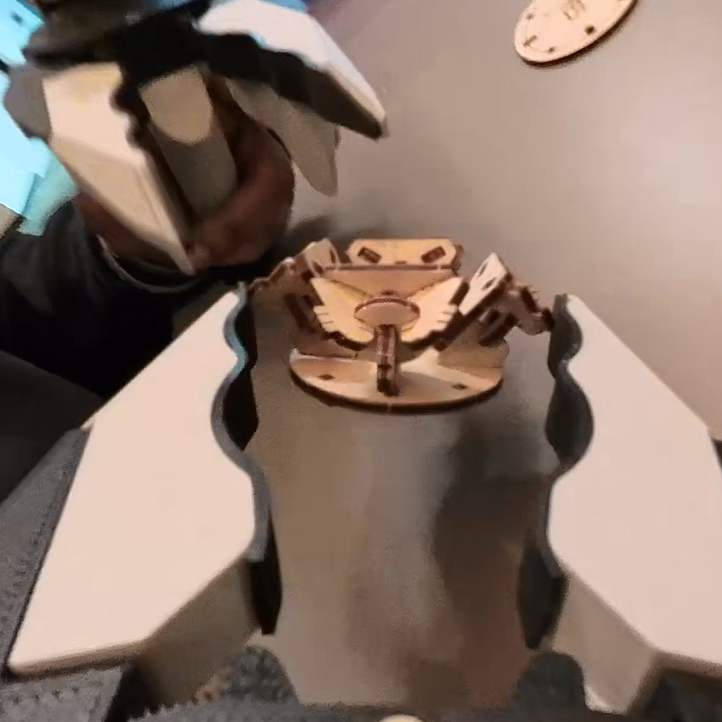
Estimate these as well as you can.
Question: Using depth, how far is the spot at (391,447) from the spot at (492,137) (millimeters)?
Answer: 133 millimeters

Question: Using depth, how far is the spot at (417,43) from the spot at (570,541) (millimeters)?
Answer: 306 millimeters

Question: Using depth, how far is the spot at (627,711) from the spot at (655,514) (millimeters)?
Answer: 23 millimeters

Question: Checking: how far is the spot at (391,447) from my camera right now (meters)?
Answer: 0.204 meters

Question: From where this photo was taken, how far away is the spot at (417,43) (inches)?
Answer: 12.2 inches

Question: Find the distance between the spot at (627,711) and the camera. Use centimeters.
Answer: 6.7 centimeters

